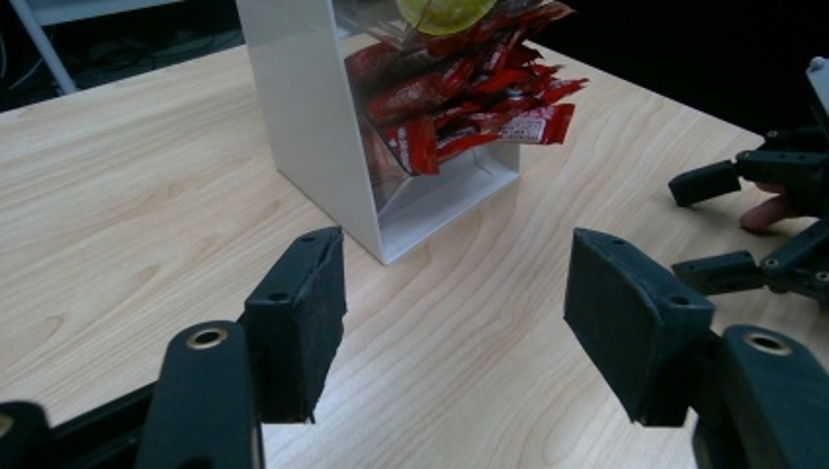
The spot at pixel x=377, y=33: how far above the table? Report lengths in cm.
13.3

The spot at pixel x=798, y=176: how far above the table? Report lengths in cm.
5.8

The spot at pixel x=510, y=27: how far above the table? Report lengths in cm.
12.8

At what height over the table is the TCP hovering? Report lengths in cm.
11.8

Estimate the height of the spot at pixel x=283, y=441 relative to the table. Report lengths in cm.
0.0

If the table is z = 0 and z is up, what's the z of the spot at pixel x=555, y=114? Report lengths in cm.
9.6

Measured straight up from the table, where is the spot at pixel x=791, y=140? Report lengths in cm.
6.4

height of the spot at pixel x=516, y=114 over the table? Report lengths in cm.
9.2

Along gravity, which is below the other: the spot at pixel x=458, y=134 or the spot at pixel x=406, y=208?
spot at pixel x=406, y=208

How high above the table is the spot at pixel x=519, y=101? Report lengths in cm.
9.5

